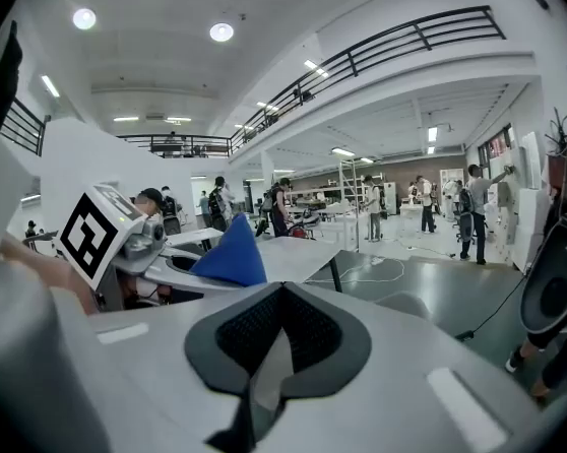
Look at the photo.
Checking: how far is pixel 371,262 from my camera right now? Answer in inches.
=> 84 inches
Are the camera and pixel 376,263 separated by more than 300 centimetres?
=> no
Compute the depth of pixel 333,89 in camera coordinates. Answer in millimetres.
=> 1851 millimetres
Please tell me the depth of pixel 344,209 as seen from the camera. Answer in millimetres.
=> 2624 millimetres
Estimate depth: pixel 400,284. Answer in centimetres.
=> 149 centimetres
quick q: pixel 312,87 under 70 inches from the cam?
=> no
